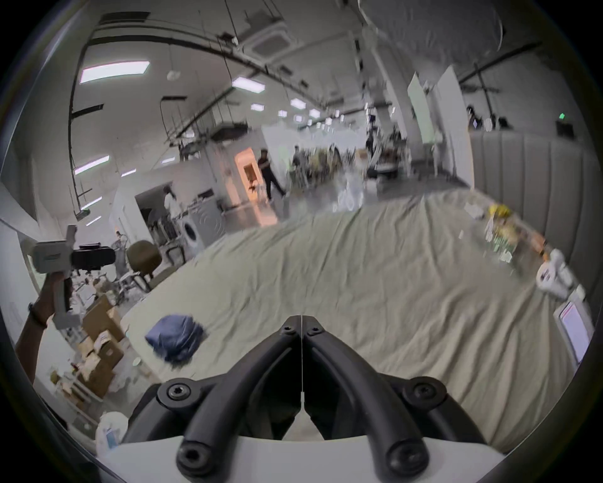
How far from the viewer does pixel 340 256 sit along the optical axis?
61.5 centimetres

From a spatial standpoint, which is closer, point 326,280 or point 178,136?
point 326,280

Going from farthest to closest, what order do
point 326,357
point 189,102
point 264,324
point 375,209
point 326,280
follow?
1. point 189,102
2. point 375,209
3. point 326,280
4. point 264,324
5. point 326,357

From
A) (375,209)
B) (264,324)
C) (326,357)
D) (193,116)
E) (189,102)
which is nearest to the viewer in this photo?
(326,357)

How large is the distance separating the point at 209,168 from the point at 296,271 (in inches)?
331.65

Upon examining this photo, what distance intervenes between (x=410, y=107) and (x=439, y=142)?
2484 mm

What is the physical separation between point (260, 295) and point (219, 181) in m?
8.091

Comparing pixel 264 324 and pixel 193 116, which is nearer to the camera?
pixel 264 324

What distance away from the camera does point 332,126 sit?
6.180 m

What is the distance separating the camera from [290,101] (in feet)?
19.595

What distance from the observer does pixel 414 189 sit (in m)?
2.529

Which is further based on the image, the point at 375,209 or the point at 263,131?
the point at 263,131

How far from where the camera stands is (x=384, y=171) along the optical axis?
3.398 meters

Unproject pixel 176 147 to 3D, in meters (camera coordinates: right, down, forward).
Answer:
(-5.361, -4.010, 5.684)

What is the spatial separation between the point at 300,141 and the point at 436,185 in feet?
19.190

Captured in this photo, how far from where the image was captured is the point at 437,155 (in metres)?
2.936

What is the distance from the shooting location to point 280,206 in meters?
4.608

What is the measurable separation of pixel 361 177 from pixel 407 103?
2880 millimetres

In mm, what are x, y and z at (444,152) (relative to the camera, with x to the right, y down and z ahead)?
(2908, -1820, 2547)

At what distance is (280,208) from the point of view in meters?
4.336

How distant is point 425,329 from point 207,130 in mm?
8779

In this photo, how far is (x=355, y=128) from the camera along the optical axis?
591.2 cm

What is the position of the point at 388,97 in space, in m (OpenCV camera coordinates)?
(3.351, -5.574, 4.878)
